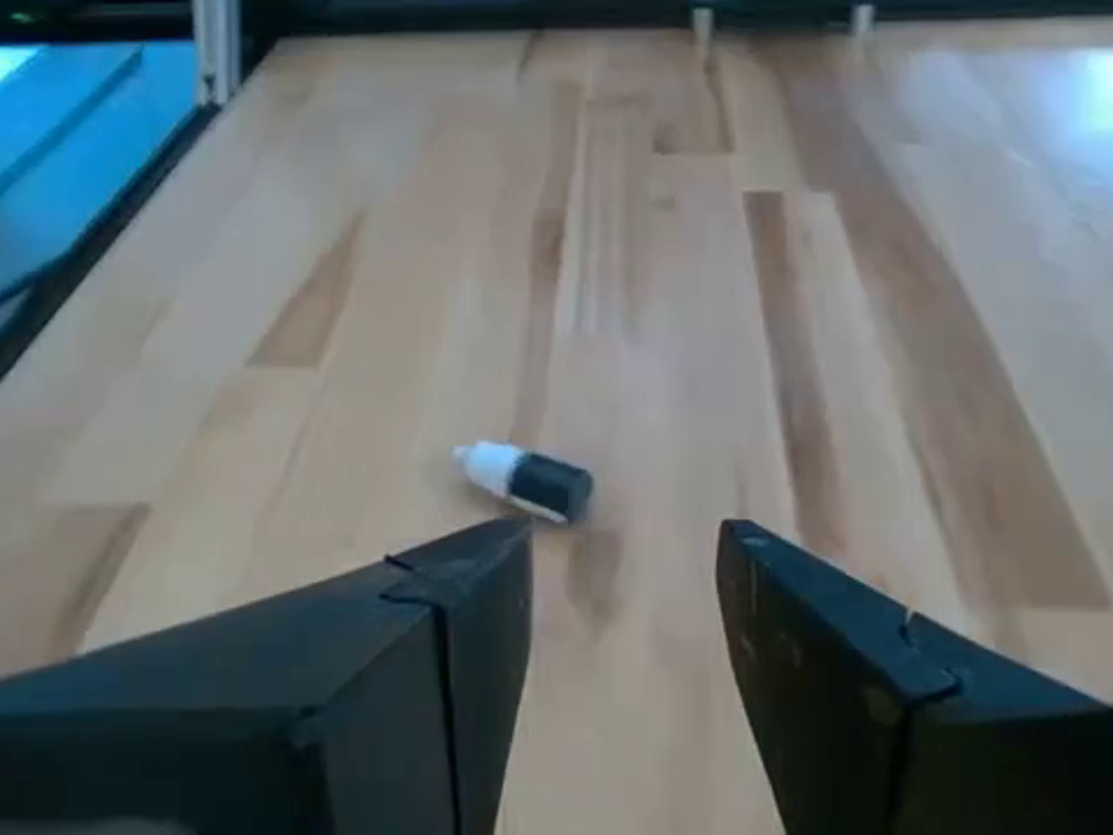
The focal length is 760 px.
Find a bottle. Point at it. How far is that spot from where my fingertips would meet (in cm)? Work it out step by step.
Where the fingertips would meet: pixel (639, 551), depth ~ 10.9 cm
Bottle: pixel (529, 481), depth ~ 24.1 cm
Ahead = object depth - fingertip depth = 24.1 - 10.9 = 13.2 cm
Right of the fingertips ~ -2.2 cm
Down from the fingertips ~ 0.0 cm
Distance = sqrt(ahead**2 + right**2 + down**2) = sqrt(13.2**2 + (-2.2)**2 + 0.0**2) = 13.4 cm
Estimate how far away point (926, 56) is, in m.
0.472
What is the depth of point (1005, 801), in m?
0.048
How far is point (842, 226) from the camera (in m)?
0.352
